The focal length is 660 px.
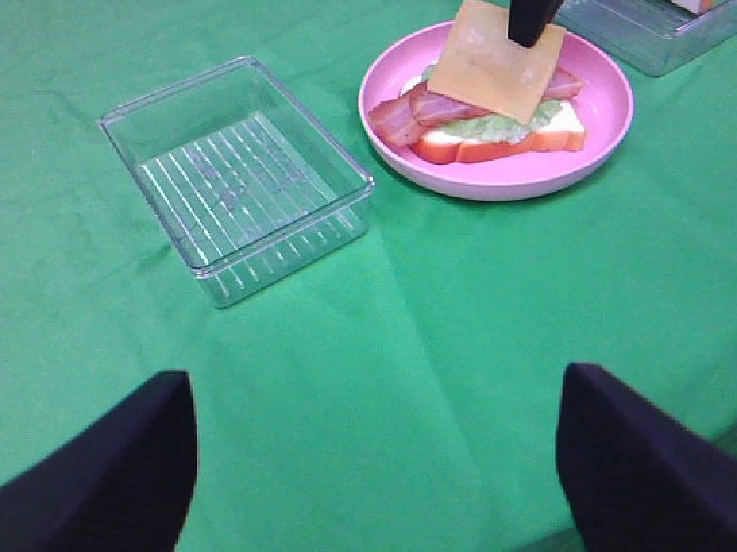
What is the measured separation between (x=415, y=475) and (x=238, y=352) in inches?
5.29

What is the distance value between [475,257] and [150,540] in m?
0.38

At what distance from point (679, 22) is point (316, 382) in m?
0.48

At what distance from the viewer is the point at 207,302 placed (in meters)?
0.45

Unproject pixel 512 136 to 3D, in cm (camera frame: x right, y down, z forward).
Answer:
(10.8, -10.4, 49.4)

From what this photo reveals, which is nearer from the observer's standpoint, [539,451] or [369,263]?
[539,451]

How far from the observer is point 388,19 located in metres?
0.65

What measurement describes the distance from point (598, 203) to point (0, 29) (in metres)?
0.61

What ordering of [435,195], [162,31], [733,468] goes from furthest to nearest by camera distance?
[162,31]
[435,195]
[733,468]

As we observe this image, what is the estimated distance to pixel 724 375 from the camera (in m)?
0.40

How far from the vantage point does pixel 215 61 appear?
62.2cm

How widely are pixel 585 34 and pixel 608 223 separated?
231 millimetres

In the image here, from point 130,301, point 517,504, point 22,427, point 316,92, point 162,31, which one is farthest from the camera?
point 162,31

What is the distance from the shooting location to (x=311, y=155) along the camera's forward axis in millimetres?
511

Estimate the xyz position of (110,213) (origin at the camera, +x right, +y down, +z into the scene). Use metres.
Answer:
(-0.196, -0.047, 0.508)

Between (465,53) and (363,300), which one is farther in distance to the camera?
(465,53)

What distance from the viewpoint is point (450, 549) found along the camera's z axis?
346mm

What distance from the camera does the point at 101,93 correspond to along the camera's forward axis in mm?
603

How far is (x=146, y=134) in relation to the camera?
53.1 cm

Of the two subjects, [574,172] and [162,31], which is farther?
[162,31]

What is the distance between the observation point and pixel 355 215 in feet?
1.49

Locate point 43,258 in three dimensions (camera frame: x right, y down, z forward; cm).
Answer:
(-23.3, -1.3, 48.5)

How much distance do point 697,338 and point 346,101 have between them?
1.087 ft
